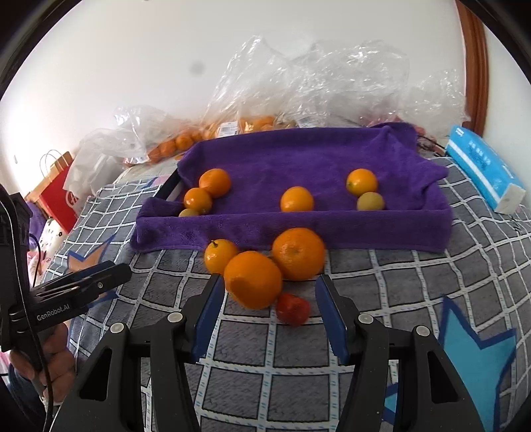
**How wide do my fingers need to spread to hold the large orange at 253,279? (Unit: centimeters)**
4.1 cm

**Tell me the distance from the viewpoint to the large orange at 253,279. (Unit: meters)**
0.128 m

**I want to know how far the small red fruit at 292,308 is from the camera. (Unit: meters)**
0.126 m

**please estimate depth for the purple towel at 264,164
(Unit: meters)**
0.291 m

